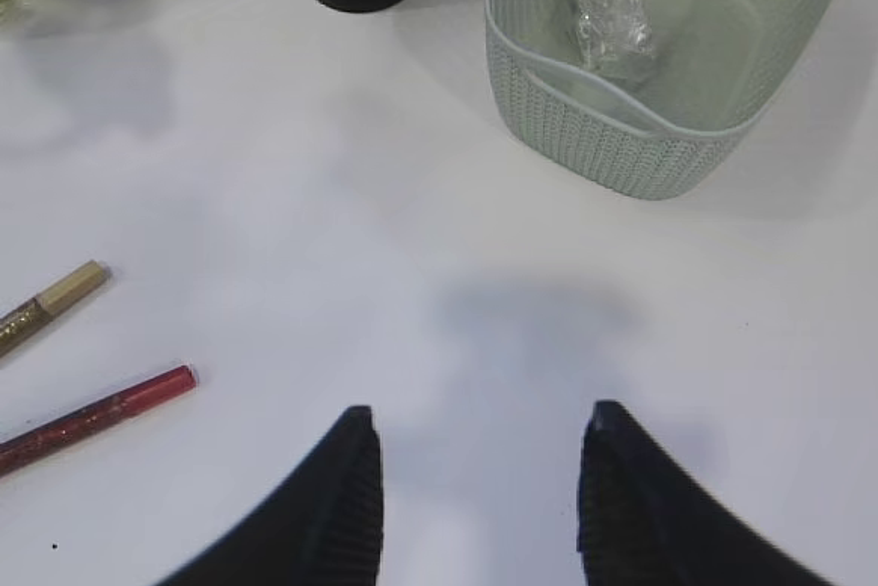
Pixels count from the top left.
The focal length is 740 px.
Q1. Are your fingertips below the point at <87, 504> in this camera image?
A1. no

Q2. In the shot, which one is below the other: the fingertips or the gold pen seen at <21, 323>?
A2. the fingertips

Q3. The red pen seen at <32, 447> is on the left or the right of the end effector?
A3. left

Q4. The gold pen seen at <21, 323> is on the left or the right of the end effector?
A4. left

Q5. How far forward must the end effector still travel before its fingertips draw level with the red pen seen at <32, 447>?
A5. 18.9 cm

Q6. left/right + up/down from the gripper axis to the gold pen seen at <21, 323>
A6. 22.4 cm left and 10.5 cm down

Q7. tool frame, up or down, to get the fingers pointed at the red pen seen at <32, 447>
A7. down

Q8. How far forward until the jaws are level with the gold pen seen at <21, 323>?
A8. 23.4 cm

